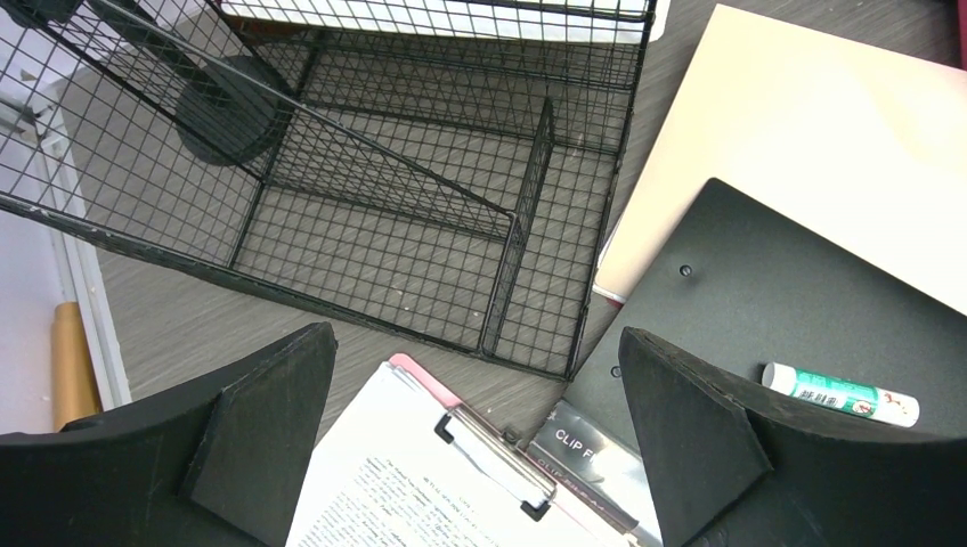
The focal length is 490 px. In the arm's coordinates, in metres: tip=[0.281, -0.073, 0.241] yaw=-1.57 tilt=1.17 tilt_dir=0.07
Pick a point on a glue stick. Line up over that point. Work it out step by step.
Glue stick: at (868, 401)
Spot straight below the gripper: (527, 388)
Gap right in the image ≈ 0.211 m
Gap up in the image ≈ -0.013 m
Image right, in the arm's axes = (cos(yaw), sin(yaw)) = (cos(-1.57), sin(-1.57)) = (0.001, -1.000)
Image up, in the arm's axes = (-sin(yaw), cos(yaw)) = (1.000, 0.001)
Move = gap right × image right + gap up × image up = 0.211 × (0.001, -1.000) + (-0.013) × (1.000, 0.001) = (-0.013, -0.211) m
Goal = tip + move = (0.281, -0.073) + (-0.013, -0.211) = (0.268, -0.284) m
Distance to move = √((-0.013)² + (-0.211)²) = 0.211 m
Already lined up (within 0.02 m)? 0.211 ≥ 0.02, so no
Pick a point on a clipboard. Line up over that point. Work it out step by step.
Clipboard: at (502, 506)
Spot straight below the gripper: (527, 388)
Gap right in the image ≈ -0.019 m
Gap up in the image ≈ -0.081 m
Image right, in the arm's axes = (cos(yaw), sin(yaw)) = (cos(-1.57), sin(-1.57)) = (0.001, -1.000)
Image up, in the arm's axes = (-sin(yaw), cos(yaw)) = (1.000, 0.001)
Move = gap right × image right + gap up × image up = -0.019 × (0.001, -1.000) + (-0.081) × (1.000, 0.001) = (-0.081, 0.019) m
Goal = tip + move = (0.281, -0.073) + (-0.081, 0.019) = (0.200, -0.054) m
Distance to move = √((-0.081)² + 0.019²) = 0.083 m
Already lined up (within 0.02 m)? 0.083 ≥ 0.02, so no
